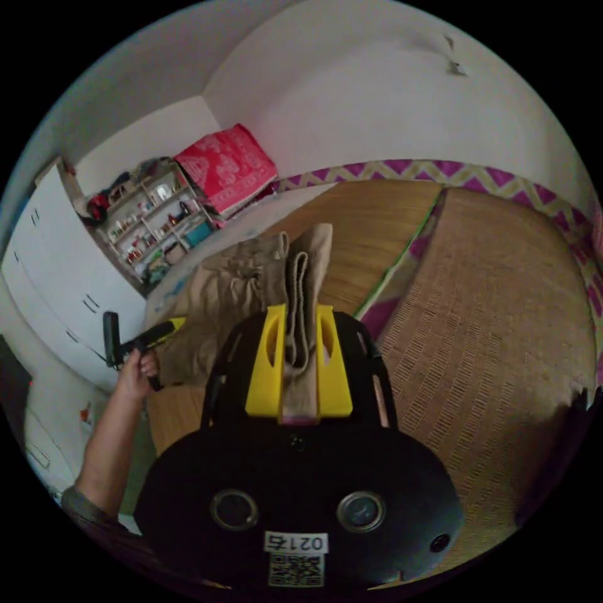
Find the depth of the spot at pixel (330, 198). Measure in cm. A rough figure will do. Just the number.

125

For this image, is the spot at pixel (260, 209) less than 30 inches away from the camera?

No

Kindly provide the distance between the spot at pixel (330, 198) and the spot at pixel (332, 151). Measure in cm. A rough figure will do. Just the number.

68

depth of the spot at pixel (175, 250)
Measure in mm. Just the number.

1916

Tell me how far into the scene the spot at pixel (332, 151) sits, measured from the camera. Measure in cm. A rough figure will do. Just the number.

134

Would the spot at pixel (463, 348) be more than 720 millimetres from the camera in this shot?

No

